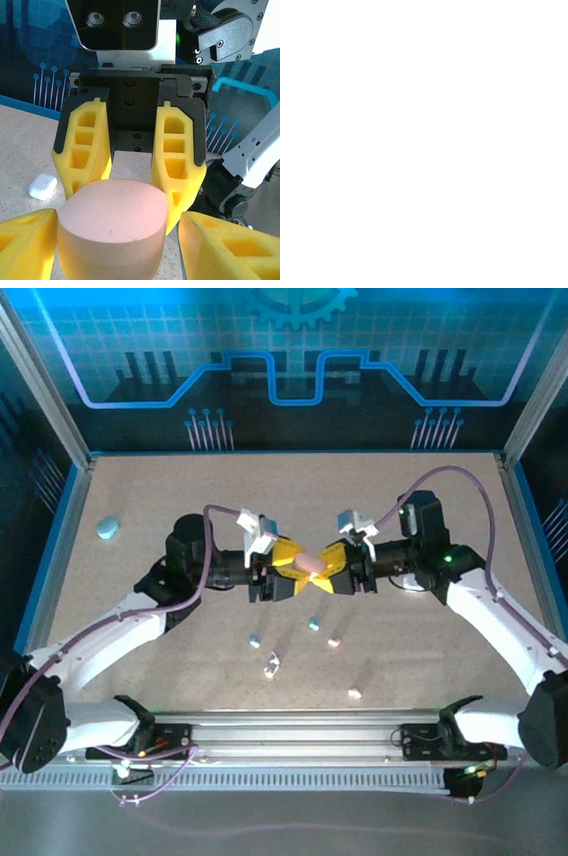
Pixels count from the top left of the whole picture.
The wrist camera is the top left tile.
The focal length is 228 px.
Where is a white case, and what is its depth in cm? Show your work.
Position in the image: (43, 186)
Edges: (37, 199), (46, 173)
Size in pixels = √((46 - 37)² + (199 - 173)²) = 28 px
True size ≈ 5.4 cm
Distance from the camera = focal length × true size / size in pixels = 228 × 5.4 / 28 = 44.0 cm
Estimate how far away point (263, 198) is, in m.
0.618
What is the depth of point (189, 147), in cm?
11.2
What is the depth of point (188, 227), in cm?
8.0
